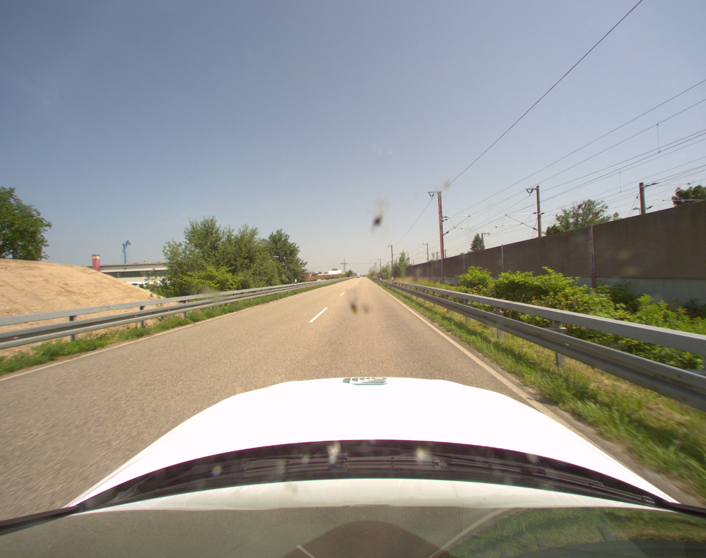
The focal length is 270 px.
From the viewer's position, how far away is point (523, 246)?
1640 centimetres

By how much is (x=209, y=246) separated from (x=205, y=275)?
13.6 feet

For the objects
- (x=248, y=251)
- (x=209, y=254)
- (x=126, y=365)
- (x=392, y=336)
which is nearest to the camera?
(x=126, y=365)

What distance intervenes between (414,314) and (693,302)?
8249 mm

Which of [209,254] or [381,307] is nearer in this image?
[381,307]

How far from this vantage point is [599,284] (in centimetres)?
1000

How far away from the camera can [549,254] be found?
14139 millimetres

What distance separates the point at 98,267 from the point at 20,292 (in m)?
75.9

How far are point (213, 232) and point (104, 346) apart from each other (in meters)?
16.8

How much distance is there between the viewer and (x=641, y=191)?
901 inches

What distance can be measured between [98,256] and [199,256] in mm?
66437

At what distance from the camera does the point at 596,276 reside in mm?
11304

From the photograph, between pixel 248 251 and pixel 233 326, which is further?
pixel 248 251

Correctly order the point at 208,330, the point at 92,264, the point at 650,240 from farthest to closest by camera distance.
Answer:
the point at 92,264 > the point at 650,240 > the point at 208,330

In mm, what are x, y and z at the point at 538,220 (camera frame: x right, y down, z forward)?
(23253, -7246, 33398)

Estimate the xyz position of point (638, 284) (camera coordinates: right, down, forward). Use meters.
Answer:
(10.28, 0.19, 9.52)

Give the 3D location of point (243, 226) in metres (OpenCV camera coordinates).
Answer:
(-9.60, -4.57, 24.25)

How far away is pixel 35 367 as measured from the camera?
17.1 feet

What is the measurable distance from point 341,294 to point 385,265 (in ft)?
177

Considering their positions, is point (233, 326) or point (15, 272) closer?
point (233, 326)

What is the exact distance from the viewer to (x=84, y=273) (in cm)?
1199

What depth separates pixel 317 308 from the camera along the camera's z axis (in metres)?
13.2

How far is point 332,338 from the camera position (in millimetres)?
6730
